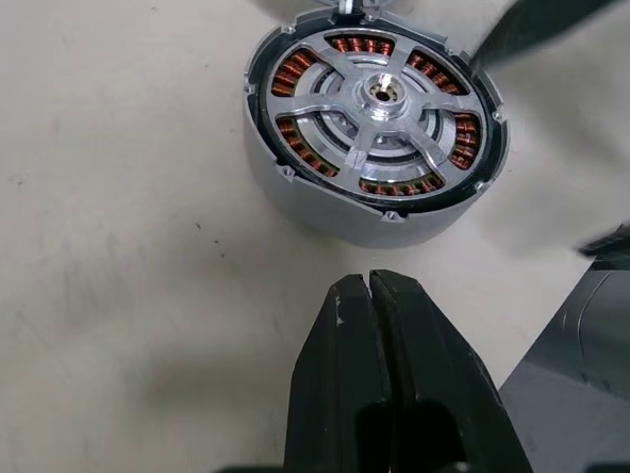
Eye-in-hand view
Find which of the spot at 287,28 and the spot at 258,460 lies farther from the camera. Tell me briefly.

It's the spot at 287,28.

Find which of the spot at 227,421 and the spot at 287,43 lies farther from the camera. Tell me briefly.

It's the spot at 287,43.

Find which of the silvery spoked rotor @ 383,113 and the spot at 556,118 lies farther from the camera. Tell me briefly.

It's the spot at 556,118.

